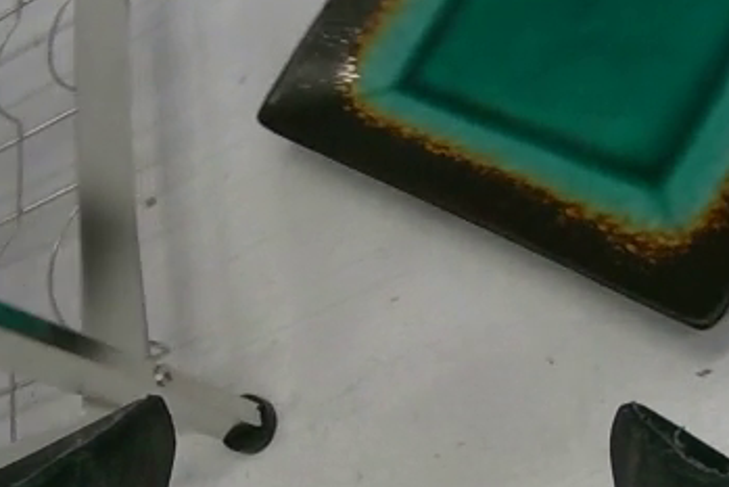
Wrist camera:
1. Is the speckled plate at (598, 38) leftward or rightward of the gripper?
Right
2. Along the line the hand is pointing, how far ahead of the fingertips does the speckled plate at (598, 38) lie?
Roughly 0.196 m
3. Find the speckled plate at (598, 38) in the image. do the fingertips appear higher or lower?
Lower
